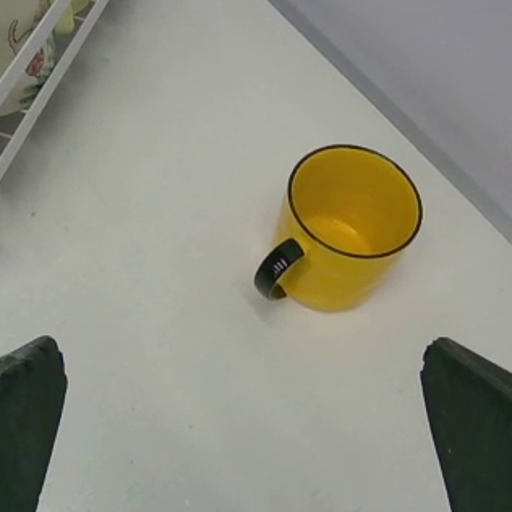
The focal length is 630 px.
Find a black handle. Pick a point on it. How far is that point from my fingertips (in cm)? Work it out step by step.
Where the fingertips would meet: at (244, 351), depth ≈ 14.9 cm
Black handle: at (281, 269), depth ≈ 38.9 cm
Ahead = object depth - fingertip depth = 38.9 - 14.9 = 24.0 cm
Right of the fingertips ≈ 2.0 cm
Down from the fingertips ≈ -2.2 cm
Distance = √(ahead² + right² + down²) = √(24.0² + 2.0² + (-2.2)²) = 24.2 cm
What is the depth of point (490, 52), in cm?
48.1
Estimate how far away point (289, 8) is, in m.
0.625
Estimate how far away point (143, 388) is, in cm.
41.0
